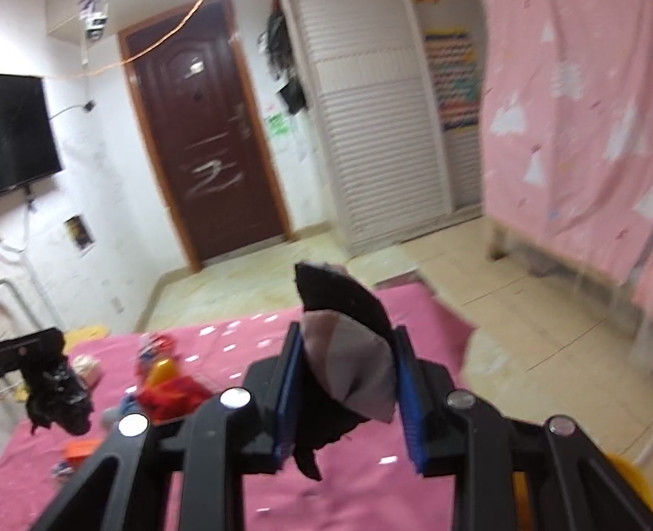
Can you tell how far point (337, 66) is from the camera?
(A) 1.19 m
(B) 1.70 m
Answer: B
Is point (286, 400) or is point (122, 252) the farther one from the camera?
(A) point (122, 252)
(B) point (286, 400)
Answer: A
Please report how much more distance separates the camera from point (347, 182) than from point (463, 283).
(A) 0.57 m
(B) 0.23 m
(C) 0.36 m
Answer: C
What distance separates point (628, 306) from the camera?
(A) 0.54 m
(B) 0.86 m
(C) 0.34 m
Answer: B
